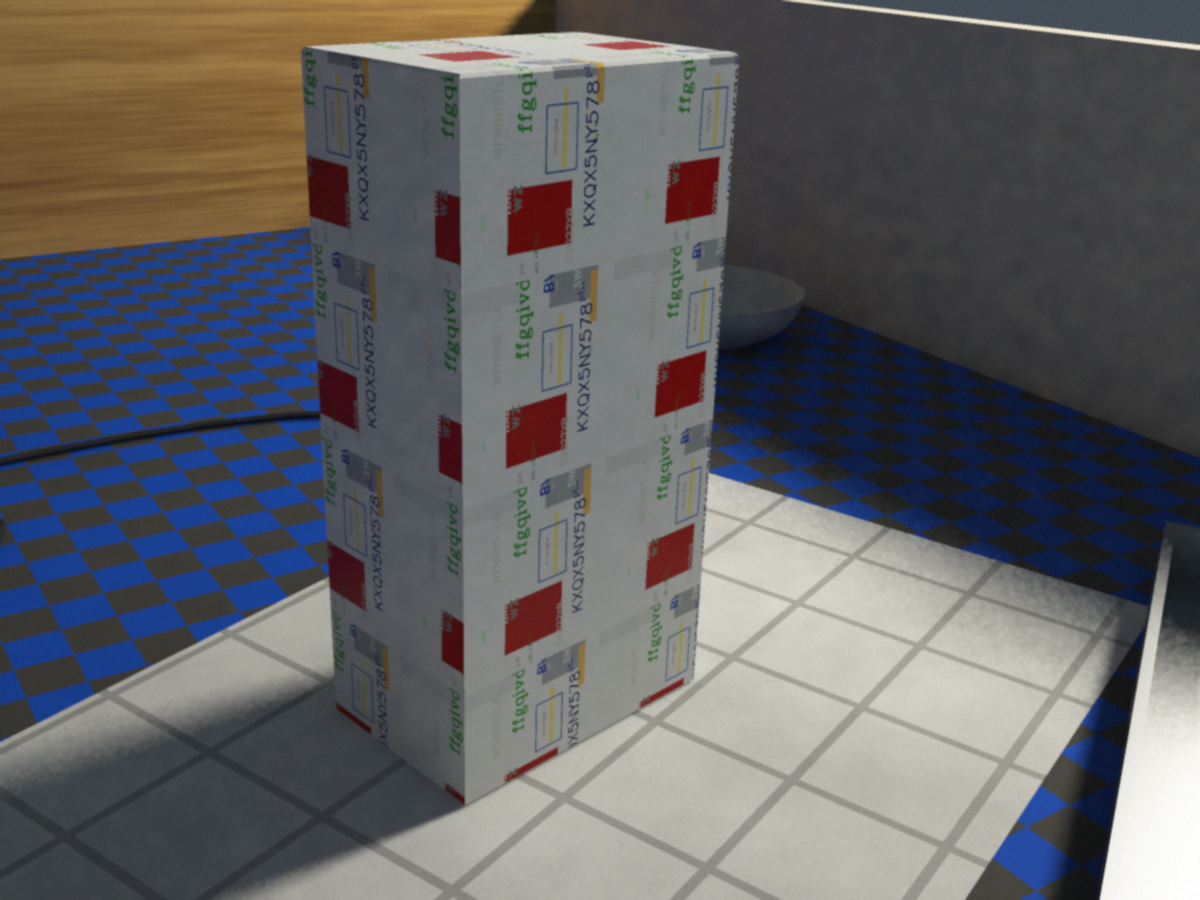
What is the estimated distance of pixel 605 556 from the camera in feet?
1.12

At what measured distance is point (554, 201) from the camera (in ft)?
0.95

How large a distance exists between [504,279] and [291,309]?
1.521 feet

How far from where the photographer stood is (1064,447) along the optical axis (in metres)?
0.57

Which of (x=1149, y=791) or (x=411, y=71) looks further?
(x=1149, y=791)

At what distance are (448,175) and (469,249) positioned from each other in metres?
0.02

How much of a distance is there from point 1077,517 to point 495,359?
30.4 centimetres

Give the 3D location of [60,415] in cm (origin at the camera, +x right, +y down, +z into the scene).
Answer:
(-23.6, -1.5, 56.8)

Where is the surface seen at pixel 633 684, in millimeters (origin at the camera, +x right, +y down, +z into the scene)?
(10, 67, 369)

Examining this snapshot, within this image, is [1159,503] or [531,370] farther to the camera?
[1159,503]

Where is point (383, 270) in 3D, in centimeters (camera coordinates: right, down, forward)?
(-5.0, -4.1, 29.8)

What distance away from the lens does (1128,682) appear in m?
0.40

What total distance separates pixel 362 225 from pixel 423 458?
56 mm

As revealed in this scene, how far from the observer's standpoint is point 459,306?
28.1cm

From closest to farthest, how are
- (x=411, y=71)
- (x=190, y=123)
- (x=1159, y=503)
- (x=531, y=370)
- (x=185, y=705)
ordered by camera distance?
1. (x=411, y=71)
2. (x=531, y=370)
3. (x=185, y=705)
4. (x=1159, y=503)
5. (x=190, y=123)

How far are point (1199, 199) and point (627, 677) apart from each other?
1.181ft

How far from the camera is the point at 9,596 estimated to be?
423 mm

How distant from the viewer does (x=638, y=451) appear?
0.34 metres

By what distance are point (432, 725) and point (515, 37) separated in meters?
0.18

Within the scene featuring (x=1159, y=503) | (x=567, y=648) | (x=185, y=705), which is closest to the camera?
(x=567, y=648)

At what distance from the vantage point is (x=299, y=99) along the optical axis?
2.848 ft

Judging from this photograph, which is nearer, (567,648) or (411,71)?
(411,71)

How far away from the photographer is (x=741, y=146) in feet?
2.64
